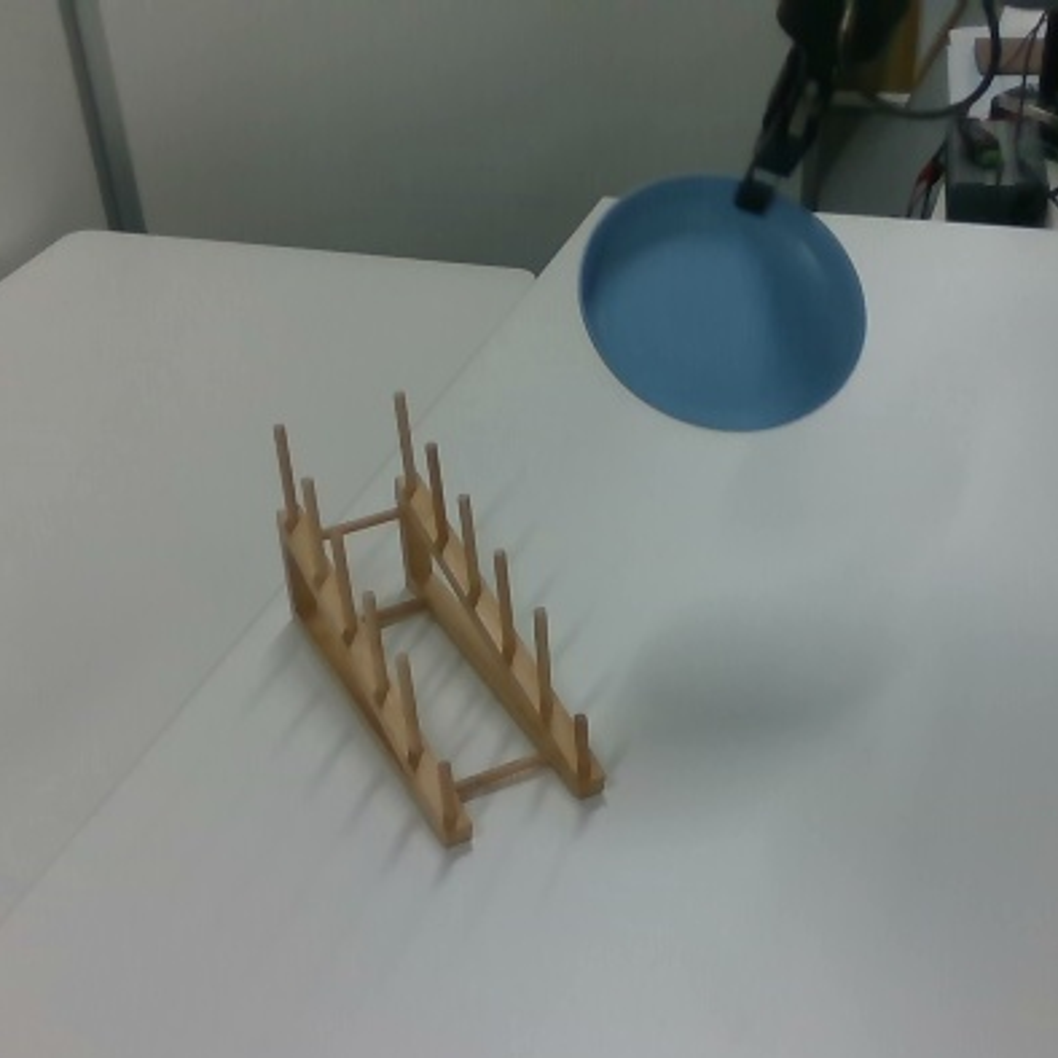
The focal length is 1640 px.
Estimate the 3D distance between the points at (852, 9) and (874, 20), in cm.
1.6
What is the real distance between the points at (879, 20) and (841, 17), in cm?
2.4
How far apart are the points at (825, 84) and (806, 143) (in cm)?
3.7
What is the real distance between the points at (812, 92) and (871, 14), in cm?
5.9
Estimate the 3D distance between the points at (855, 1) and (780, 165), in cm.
11.5
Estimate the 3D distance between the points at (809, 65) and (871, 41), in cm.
3.9
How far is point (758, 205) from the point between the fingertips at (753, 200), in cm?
1.5
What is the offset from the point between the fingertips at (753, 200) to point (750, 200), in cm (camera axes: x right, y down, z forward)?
-0.4, 0.4, -1.5
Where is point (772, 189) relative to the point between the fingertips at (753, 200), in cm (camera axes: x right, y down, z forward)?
1.0, -0.2, -1.8
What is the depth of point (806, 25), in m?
1.006
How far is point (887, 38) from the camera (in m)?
1.014
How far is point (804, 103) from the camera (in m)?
1.027
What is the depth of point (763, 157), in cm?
106.6
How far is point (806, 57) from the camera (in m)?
1.025
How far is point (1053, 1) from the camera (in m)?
0.867
